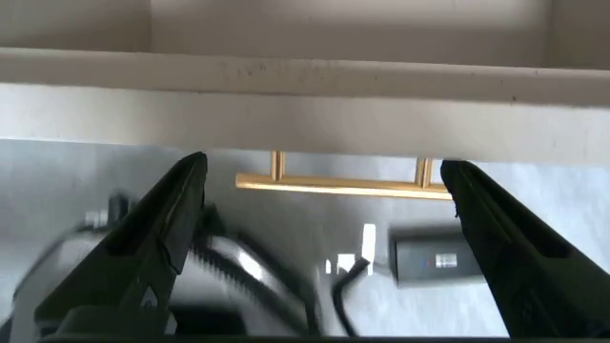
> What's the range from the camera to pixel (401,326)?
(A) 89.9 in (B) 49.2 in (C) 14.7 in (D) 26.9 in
(D) 26.9 in
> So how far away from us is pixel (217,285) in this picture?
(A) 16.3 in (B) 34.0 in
(A) 16.3 in
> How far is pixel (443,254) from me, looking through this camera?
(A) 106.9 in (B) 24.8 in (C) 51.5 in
(B) 24.8 in
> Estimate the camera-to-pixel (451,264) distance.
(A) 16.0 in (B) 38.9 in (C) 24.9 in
(C) 24.9 in
